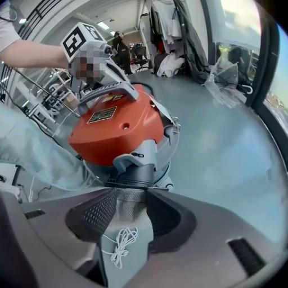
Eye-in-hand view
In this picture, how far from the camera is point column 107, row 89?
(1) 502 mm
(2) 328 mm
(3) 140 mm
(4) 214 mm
3
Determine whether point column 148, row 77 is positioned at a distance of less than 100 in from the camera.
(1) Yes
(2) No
1
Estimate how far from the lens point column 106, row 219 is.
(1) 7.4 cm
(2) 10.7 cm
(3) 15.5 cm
1
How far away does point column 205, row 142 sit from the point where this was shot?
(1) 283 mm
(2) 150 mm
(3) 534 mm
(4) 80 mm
3
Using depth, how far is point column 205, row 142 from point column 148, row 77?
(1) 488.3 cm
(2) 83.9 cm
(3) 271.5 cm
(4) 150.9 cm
4
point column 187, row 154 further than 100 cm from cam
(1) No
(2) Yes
1
